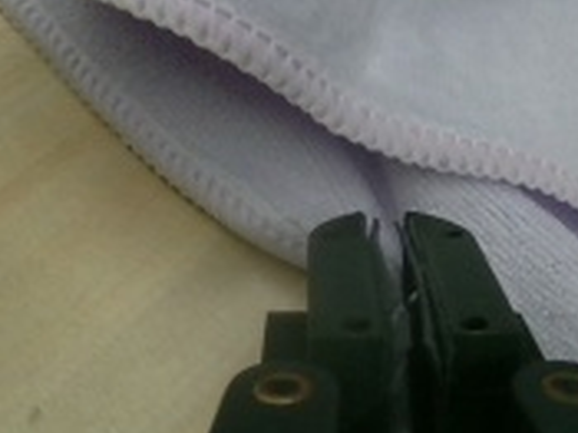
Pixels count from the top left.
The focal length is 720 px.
Which is at a greater distance from the camera, the spot at column 440, row 315 or the spot at column 546, row 249?
A. the spot at column 546, row 249
B. the spot at column 440, row 315
A. the spot at column 546, row 249
From the camera's point of view, is the spot at column 242, row 180 more than 2 inches away?
A. Yes
B. No
A. Yes
camera to the spot at column 371, row 21 distance pls
A. 7.4 inches
B. 3.2 inches
C. 4.9 inches
C. 4.9 inches
How much distance separates the camera from the spot at column 107, row 262?
A. 15.2 inches
B. 8.4 inches
C. 27.5 inches
D. 4.7 inches
D. 4.7 inches
Give me the range from the camera to the spot at column 1, row 203.
A. 3.0 inches
B. 4.8 inches
C. 7.4 inches
B. 4.8 inches
Where along the depth axis is the spot at column 130, row 213, counting from the camera?
A. 4.9 inches
B. 9.0 inches
C. 2.6 inches
D. 16.7 inches
A. 4.9 inches
Work out how far the spot at column 130, row 213 is from the spot at column 242, row 180.
A. 2.1 inches
B. 1.0 inches
C. 0.2 inches
D. 0.5 inches
B. 1.0 inches
